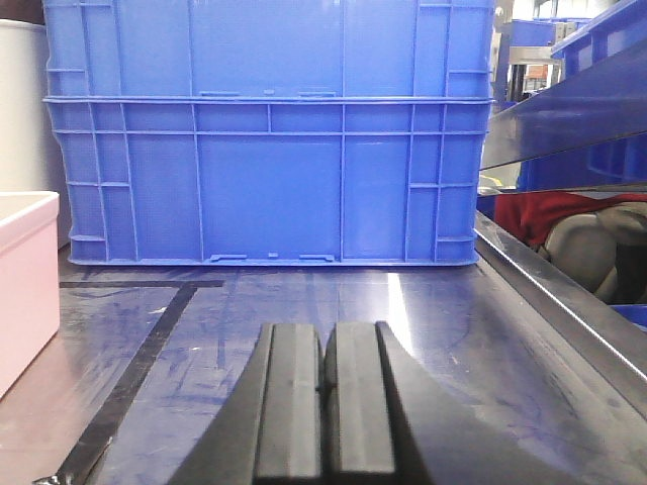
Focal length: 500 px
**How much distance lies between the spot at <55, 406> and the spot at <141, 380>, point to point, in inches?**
1.9 in

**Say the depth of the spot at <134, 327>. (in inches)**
15.2 in

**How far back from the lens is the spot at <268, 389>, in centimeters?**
8.5 cm

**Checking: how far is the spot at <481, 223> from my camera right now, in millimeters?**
599 mm

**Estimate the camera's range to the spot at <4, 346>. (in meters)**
0.294 m

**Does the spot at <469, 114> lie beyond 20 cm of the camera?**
yes

